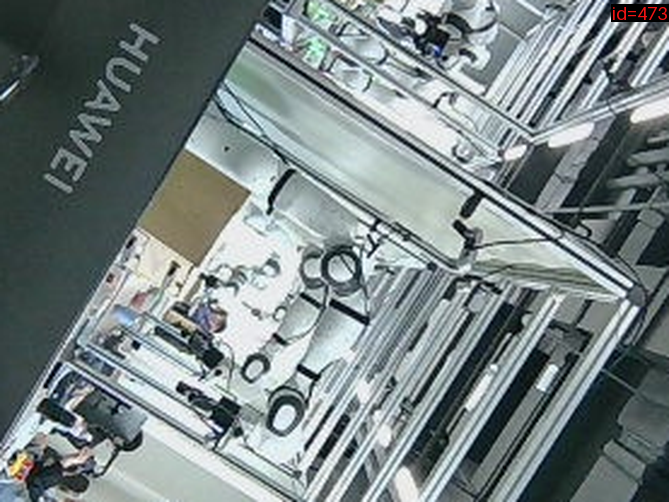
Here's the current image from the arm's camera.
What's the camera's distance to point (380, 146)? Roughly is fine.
233 cm
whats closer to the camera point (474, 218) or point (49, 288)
Point (49, 288)
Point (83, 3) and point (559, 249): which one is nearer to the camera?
Point (83, 3)
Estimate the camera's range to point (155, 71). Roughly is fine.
65 cm
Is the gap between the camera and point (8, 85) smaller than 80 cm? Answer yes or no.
Yes
